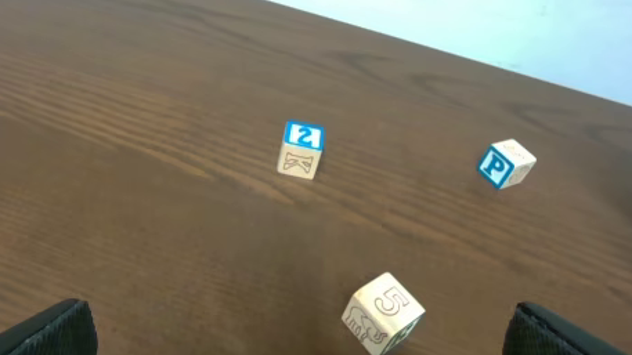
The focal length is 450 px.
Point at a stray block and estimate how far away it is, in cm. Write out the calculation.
Location: (303, 136)
Endpoints: (295, 176), (307, 125)
Apparent size = √((307 − 295)² + (176 − 125)²) = 52 px
Physical size ≈ 4.0 cm
Distance = focal length × physical size / apparent size = 450 × 4.0 / 52 = 34.6 cm
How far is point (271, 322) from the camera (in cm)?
25.4
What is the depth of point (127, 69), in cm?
41.1
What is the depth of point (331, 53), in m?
0.52
